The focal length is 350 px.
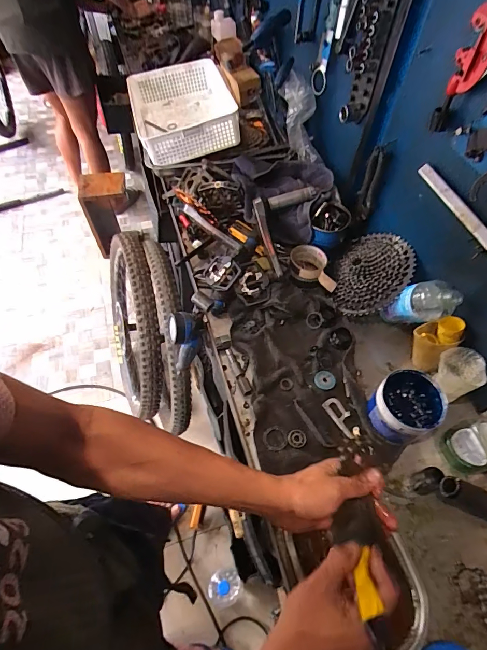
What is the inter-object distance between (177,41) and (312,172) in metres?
0.88

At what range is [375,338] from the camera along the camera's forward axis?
725 mm

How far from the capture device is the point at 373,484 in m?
0.41

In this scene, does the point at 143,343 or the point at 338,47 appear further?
the point at 143,343

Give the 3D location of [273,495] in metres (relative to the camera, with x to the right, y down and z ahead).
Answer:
(0.035, 0.194, 0.402)

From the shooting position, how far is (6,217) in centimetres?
211.7

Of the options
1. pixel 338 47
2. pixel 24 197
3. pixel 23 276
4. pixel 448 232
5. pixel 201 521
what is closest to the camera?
pixel 448 232

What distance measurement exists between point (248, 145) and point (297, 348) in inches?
23.78

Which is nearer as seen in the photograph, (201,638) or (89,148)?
(201,638)

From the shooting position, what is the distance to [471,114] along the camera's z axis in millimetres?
492

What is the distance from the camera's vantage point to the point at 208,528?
1.25 meters

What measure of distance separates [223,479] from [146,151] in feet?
2.54

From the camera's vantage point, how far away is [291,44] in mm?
903

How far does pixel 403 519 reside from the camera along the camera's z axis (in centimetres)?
53.4

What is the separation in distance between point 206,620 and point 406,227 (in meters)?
1.25

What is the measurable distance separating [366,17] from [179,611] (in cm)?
158.6

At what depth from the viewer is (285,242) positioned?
2.743ft

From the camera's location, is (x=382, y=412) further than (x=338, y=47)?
No

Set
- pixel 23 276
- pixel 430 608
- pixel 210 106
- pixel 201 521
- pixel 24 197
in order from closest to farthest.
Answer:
pixel 430 608 → pixel 210 106 → pixel 201 521 → pixel 23 276 → pixel 24 197

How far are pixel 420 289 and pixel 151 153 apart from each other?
0.69m

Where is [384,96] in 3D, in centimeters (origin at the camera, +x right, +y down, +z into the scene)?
(27.3, -43.9, 67.1)

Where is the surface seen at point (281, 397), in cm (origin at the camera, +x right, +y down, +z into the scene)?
(6.9, 13.0, 63.0)

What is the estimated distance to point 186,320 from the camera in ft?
2.21
